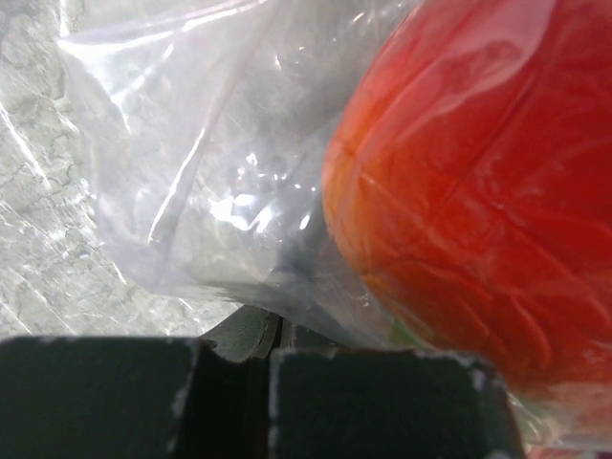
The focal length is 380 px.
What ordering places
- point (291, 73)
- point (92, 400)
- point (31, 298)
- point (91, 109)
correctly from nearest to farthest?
point (92, 400) < point (291, 73) < point (91, 109) < point (31, 298)

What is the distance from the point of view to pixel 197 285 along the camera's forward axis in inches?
6.68

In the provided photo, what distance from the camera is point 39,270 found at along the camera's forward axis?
0.623 ft

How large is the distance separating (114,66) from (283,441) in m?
0.12

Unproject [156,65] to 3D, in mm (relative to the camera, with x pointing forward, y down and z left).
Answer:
(107, -48, 43)

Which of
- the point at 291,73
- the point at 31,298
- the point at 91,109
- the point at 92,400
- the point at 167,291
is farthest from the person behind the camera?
the point at 31,298

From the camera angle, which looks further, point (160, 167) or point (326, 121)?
point (160, 167)

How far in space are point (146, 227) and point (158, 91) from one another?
6.0 cm

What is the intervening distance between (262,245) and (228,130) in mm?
48

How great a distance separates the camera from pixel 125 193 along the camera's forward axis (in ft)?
0.47

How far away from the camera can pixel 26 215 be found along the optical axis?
0.538ft

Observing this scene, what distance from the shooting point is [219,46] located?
10.0 cm

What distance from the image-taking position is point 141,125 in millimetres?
122

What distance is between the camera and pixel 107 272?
0.18 m

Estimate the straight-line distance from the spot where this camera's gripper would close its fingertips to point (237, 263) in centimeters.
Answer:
2.3

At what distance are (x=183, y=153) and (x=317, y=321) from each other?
7.3 centimetres

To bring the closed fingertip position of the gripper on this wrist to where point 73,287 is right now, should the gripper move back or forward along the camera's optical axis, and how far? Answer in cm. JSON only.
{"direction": "forward", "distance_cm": 4.4}

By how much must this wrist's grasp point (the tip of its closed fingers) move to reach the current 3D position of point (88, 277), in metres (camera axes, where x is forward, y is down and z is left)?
(0.036, 0.005, 0.102)

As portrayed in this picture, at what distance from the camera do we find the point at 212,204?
0.452 ft

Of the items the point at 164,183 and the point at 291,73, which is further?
the point at 164,183

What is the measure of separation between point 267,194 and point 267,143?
0.02 meters

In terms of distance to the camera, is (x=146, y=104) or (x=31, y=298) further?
(x=31, y=298)

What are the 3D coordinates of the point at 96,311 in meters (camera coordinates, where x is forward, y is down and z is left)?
(0.205, 0.044, 0.115)

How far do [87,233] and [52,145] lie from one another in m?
0.04

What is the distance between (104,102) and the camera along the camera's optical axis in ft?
0.39

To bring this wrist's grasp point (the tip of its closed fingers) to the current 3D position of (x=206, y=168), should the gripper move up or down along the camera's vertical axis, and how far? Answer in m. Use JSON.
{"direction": "up", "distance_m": 0.039}

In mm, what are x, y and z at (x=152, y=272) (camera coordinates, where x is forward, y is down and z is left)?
(171, 18, 70)
